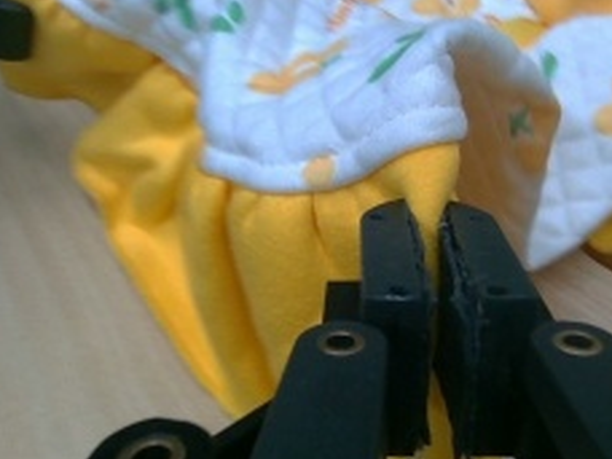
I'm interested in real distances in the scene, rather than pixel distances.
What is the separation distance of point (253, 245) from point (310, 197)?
0.055 ft

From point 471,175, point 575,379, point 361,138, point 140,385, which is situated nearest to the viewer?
point 575,379

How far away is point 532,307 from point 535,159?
8.6cm

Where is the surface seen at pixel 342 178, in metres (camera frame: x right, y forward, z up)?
(0.008, 0.118, 0.010)

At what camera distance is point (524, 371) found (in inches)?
2.72

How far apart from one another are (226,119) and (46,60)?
4.08 inches

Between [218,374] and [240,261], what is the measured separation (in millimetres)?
52

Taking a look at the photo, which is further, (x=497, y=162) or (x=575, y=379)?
(x=497, y=162)

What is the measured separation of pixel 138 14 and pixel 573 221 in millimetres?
150

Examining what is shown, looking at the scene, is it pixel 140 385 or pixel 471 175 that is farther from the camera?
pixel 140 385

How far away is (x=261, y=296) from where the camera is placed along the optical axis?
0.440 feet

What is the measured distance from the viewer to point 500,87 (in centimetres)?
12.7

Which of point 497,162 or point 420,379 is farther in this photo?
point 497,162

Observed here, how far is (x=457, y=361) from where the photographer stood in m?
0.079

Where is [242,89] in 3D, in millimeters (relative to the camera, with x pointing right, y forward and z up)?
(-17, 163, 39)

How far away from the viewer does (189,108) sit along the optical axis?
19.5cm

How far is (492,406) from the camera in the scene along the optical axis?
75 mm

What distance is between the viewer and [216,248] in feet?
0.499

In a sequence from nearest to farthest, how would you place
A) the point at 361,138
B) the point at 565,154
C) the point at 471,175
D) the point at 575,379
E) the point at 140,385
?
the point at 575,379, the point at 361,138, the point at 471,175, the point at 565,154, the point at 140,385

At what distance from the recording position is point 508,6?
22.4 cm

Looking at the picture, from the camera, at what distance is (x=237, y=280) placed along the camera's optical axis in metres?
0.157

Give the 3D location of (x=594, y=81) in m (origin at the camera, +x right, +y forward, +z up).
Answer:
(0.090, 0.172, 0.046)

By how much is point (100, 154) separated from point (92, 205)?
37 millimetres
